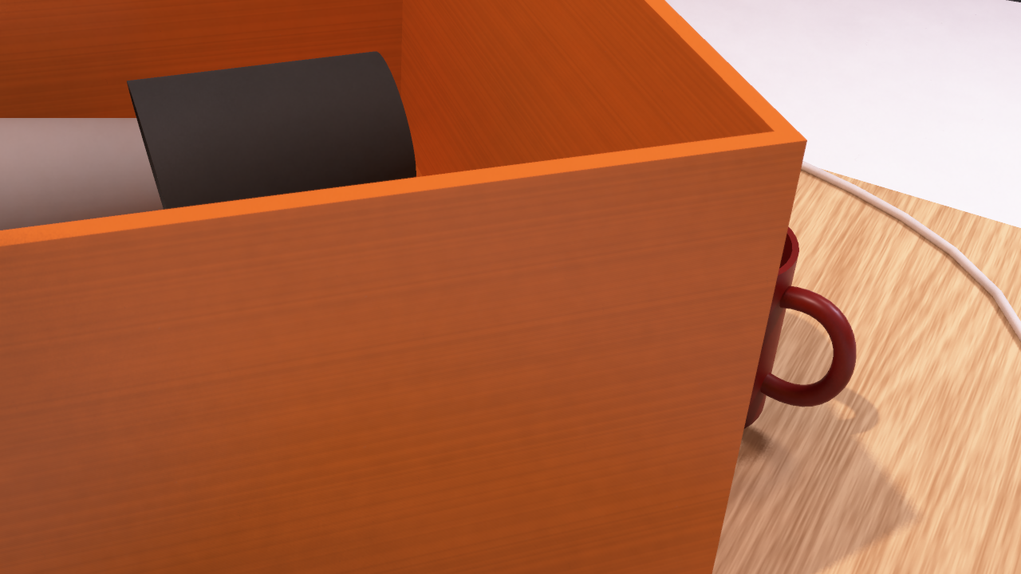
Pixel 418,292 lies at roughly 15 in from the camera.
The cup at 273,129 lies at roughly 21 in from the camera.
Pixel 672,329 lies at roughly 17 in from the camera.
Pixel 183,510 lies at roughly 16 in from the camera.
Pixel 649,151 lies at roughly 15 in from the camera.
